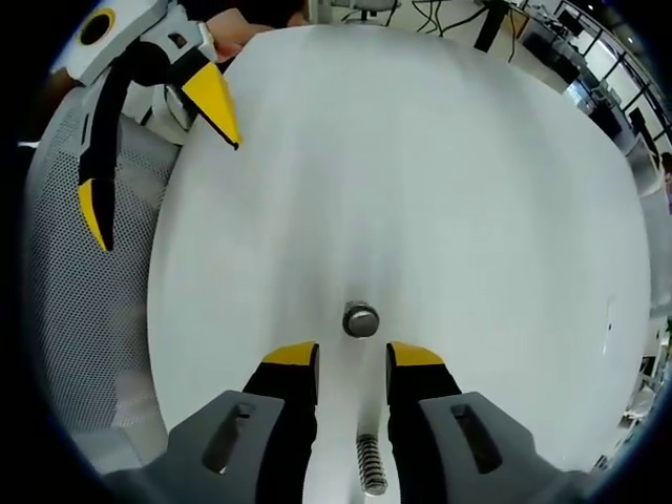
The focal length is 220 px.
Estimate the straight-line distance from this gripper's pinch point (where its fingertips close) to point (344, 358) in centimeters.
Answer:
1.4

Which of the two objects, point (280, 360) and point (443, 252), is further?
point (443, 252)

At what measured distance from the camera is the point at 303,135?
0.557ft

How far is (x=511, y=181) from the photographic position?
0.16m

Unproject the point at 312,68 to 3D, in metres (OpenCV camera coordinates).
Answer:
(-0.038, -0.205, 0.194)

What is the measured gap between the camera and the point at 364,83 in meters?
0.19

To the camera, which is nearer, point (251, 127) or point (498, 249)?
point (498, 249)

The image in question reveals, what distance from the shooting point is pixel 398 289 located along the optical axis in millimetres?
143

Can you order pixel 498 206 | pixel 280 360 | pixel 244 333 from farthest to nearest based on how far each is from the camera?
pixel 498 206 > pixel 244 333 > pixel 280 360

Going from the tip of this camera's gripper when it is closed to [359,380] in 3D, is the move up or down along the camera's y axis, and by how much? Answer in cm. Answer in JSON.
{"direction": "down", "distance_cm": 2.8}

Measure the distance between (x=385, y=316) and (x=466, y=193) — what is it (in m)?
0.12

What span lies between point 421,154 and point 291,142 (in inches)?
4.28

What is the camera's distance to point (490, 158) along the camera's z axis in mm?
168

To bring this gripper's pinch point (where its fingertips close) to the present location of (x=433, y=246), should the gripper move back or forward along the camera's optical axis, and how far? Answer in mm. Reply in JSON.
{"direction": "forward", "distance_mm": 24}

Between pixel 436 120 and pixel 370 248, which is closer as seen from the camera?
pixel 370 248

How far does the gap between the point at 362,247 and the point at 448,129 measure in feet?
0.47

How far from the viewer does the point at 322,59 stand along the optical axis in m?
0.20

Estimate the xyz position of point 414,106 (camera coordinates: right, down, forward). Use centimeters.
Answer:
(6.7, -13.7, 18.0)

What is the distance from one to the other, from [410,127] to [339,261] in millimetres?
134

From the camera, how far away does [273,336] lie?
0.445 ft

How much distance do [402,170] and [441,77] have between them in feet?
0.55

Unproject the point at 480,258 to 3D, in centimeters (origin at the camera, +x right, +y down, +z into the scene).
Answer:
(10.2, 0.9, 14.7)

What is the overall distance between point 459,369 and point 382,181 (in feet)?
0.50

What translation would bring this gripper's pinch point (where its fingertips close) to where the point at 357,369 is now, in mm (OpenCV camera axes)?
(4, 19, 6)

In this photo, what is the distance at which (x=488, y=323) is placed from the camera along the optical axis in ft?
0.45

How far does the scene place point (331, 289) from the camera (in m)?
0.14

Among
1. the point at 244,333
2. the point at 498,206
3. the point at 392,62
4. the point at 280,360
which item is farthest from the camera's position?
the point at 392,62
